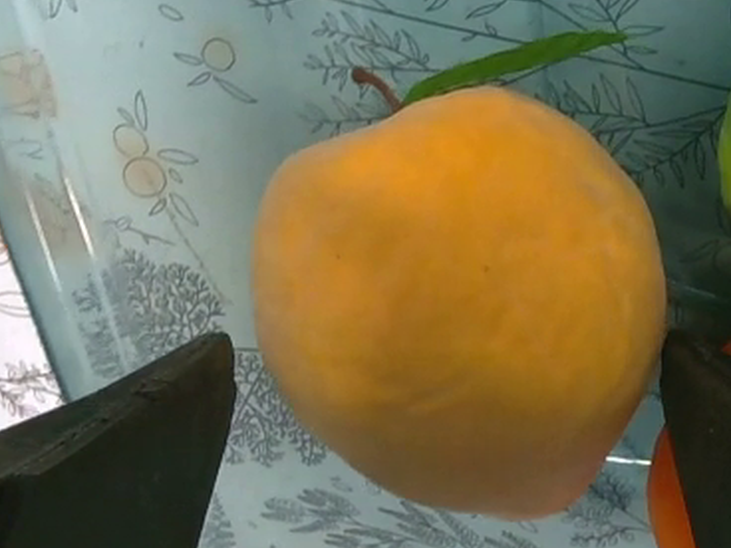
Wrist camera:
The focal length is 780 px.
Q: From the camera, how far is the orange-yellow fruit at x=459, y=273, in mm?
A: It's 118 mm away.
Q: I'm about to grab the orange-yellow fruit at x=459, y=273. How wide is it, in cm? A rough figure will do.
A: Around 7 cm across.
